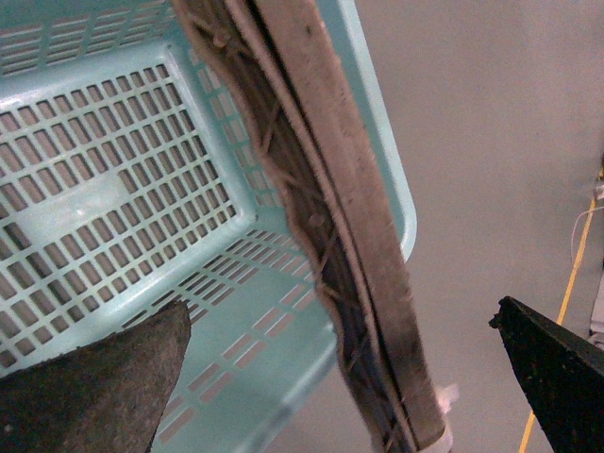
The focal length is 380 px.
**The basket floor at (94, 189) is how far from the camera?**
332 millimeters

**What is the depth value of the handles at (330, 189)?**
88 millimeters

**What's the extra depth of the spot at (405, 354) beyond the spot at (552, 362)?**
28 millimeters

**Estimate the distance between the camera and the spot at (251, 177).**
408 millimeters

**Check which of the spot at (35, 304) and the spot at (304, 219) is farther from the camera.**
the spot at (35, 304)

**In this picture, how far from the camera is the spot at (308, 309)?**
295 millimeters

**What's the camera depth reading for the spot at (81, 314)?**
333 millimeters

